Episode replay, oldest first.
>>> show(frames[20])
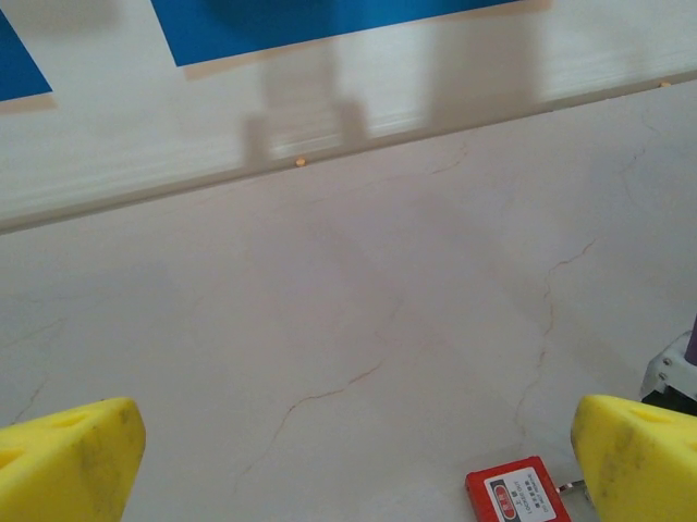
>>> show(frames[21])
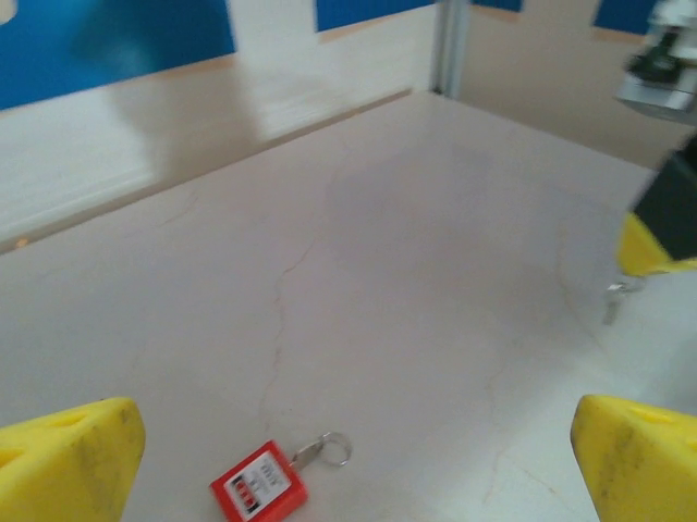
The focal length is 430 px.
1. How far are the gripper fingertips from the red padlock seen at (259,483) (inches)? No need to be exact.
8
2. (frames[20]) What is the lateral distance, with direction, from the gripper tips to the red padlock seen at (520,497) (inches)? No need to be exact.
right: 4
